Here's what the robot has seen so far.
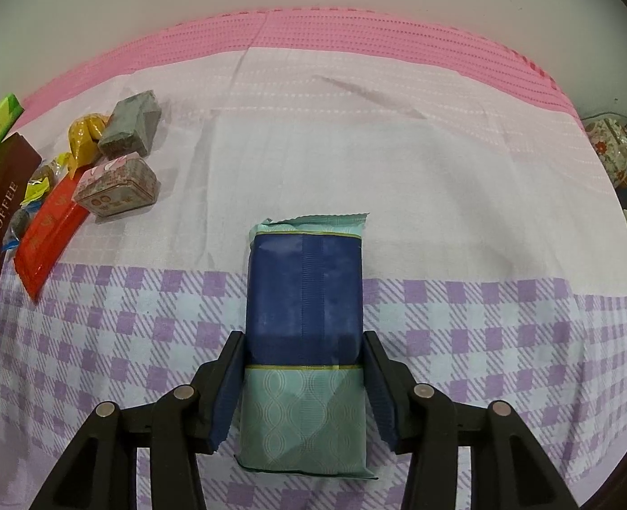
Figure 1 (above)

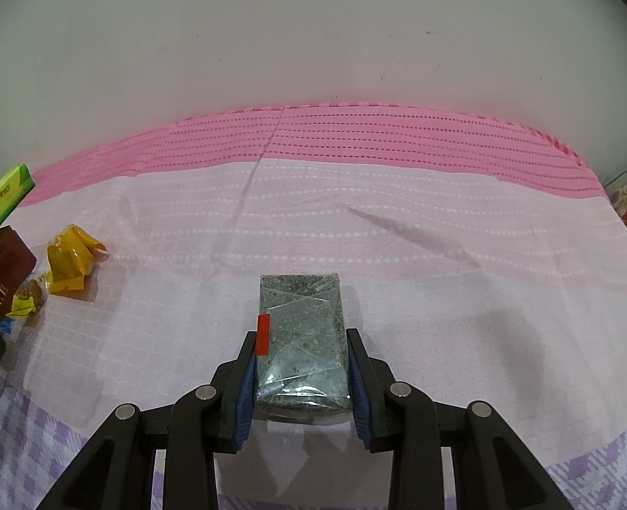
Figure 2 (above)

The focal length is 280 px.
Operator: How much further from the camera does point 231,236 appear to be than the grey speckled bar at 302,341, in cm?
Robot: 7.4 cm
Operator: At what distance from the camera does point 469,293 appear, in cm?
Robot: 13.7 cm
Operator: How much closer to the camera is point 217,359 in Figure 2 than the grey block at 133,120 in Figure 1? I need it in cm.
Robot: 2.9 cm
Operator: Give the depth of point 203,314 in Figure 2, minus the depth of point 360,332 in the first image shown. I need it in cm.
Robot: 2.7 cm
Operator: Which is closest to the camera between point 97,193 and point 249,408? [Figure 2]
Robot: Point 249,408
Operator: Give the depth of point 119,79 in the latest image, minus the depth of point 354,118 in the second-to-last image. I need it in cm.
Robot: 10.0 cm
